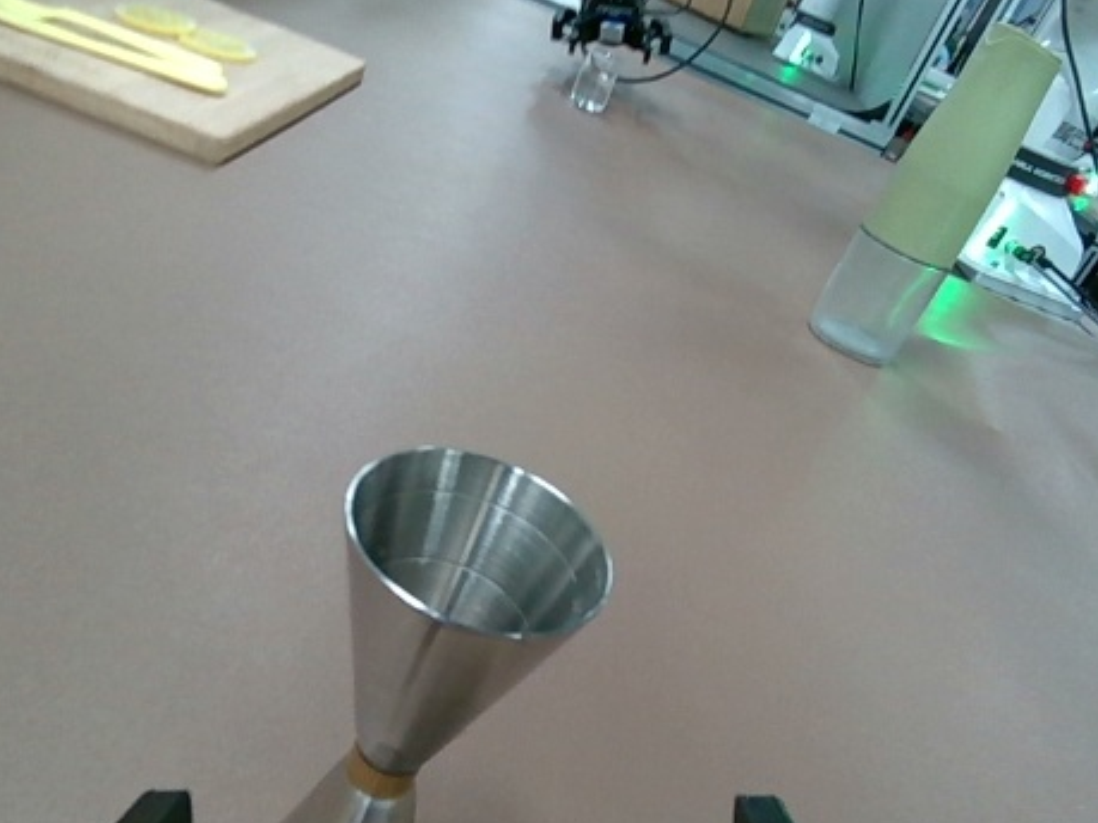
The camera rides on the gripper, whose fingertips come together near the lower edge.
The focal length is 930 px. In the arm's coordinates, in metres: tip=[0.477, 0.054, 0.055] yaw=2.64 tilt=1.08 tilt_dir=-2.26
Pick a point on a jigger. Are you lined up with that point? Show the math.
Jigger: pixel (477, 568)
Spot straight below the gripper: (468, 815)
Gap right in the picture: about -0.008 m
Gap up in the picture: about 0.035 m
Picture right, in the arm's axes = (cos(yaw), sin(yaw)) = (cos(2.64), sin(2.64)) = (-0.877, 0.481)
Picture up, in the arm's axes = (-sin(yaw), cos(yaw)) = (-0.481, -0.877)
Move = gap right * picture right + gap up * picture up = -0.008 * (-0.877, 0.481) + 0.035 * (-0.481, -0.877) = (-0.010, -0.035) m
New position = tip + move = (0.477, 0.054) + (-0.010, -0.035) = (0.467, 0.019) m
Length of the move = sqrt((-0.010)^2 + (-0.035)^2) = 0.036 m
Lined up (within 0.02 m)? 0.036 >= 0.02, so no
